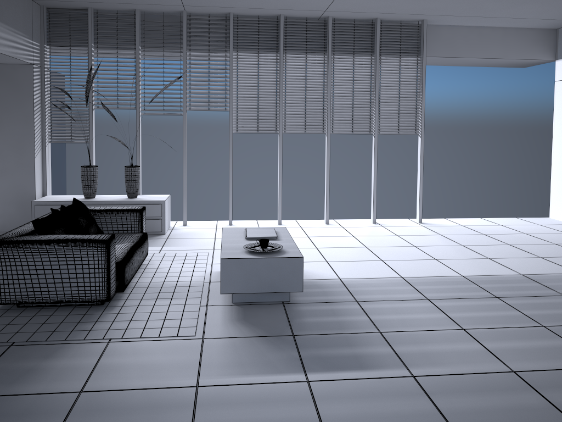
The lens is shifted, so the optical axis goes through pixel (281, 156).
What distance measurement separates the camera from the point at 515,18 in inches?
280

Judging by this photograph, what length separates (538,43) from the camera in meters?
7.76

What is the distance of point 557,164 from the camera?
7.75 m

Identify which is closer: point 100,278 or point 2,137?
point 100,278

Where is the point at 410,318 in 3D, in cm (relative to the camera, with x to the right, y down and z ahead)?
(96, 119, 359)

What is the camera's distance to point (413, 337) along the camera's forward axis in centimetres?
325

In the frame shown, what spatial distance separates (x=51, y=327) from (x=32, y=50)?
430cm

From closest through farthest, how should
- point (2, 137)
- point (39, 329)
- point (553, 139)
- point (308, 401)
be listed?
point (308, 401) → point (39, 329) → point (2, 137) → point (553, 139)

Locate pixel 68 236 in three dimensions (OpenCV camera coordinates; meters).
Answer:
(-1.62, 0.61, 3.69)

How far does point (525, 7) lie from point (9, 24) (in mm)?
6534

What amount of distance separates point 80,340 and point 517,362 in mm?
2748

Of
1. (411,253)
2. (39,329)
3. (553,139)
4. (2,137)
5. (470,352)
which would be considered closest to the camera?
(470,352)

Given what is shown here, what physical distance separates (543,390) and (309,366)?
4.15ft

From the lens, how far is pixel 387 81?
7.34 m

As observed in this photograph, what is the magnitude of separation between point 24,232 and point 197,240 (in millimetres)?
2471

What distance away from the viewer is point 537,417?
7.72 ft

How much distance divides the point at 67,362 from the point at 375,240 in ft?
13.4

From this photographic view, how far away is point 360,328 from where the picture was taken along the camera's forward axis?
3.39m

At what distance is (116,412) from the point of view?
2.36m

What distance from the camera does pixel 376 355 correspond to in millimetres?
2989

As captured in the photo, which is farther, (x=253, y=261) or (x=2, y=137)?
(x=2, y=137)

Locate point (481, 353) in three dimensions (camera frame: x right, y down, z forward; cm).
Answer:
(126, 123, 304)
